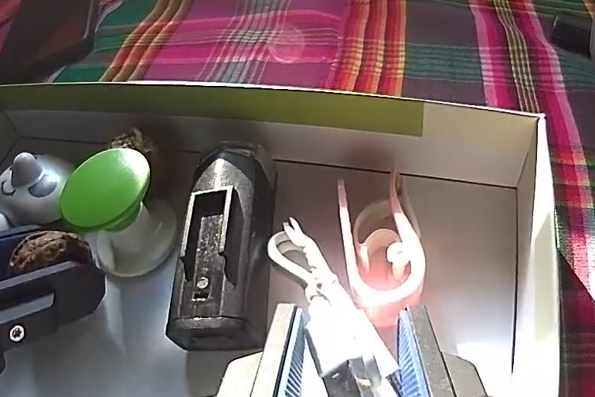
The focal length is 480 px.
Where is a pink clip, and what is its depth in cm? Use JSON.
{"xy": [385, 265], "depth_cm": 13.5}
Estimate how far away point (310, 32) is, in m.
0.234
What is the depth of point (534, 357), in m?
0.106
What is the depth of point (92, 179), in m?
0.140
